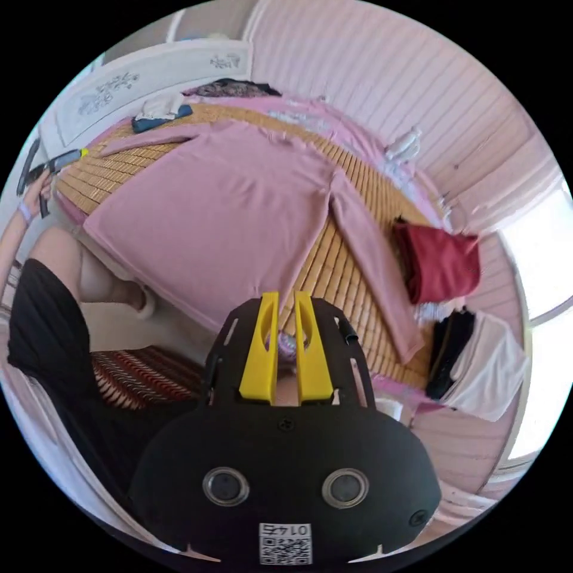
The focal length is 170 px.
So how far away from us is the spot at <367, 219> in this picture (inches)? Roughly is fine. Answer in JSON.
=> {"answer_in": 17}
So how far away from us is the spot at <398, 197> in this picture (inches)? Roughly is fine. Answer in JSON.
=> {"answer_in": 23}
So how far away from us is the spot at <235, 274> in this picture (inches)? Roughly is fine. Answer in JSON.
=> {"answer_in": 11}
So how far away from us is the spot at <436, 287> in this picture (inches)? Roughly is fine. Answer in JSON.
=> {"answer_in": 14}
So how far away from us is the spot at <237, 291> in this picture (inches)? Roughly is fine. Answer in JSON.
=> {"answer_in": 11}
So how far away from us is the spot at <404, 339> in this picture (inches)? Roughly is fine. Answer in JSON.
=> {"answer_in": 14}
